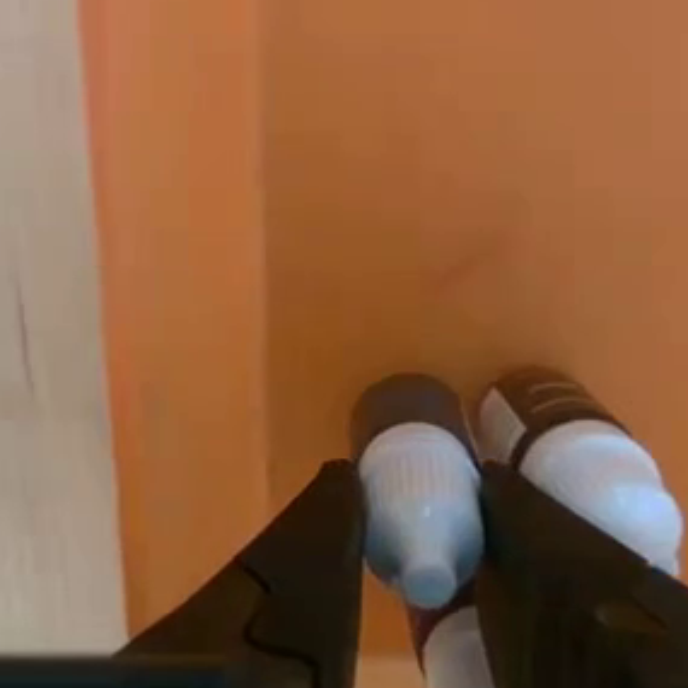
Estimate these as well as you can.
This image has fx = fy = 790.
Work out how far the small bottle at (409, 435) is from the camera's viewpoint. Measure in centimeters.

10.2 centimeters.

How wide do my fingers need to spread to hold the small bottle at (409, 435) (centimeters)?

1.4 centimeters.

